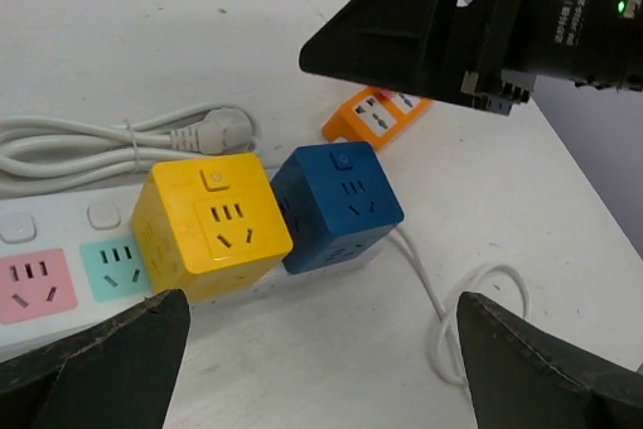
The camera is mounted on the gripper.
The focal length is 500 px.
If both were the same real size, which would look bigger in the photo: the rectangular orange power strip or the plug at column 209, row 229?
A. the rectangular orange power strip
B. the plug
B. the plug
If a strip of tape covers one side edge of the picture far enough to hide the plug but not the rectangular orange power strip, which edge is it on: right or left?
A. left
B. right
A. left
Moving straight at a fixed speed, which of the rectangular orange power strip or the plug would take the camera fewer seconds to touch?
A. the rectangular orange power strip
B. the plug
B. the plug
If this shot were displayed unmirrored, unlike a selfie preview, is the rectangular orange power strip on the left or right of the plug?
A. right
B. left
A. right
